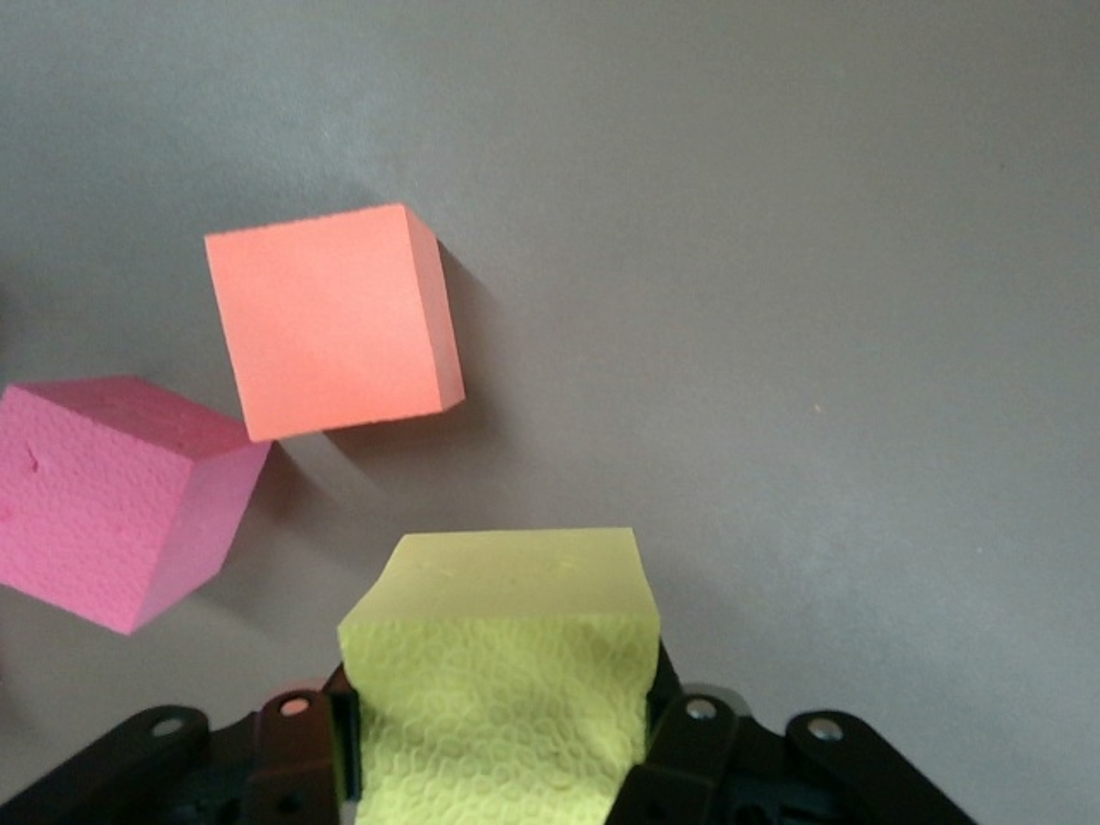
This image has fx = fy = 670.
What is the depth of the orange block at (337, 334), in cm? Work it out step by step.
Real span ~ 6.1 cm
Edge pixels: (318, 218), (353, 424)
Span in pixels = sqrt((353 - 318)**2 + (424 - 218)**2) = 209 px
Depth = focal length * real span / span in pixels = 670 * 6.1 / 209 = 19.6 cm
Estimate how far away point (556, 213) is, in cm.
25.2
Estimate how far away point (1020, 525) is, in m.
0.27
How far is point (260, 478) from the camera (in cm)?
25.9
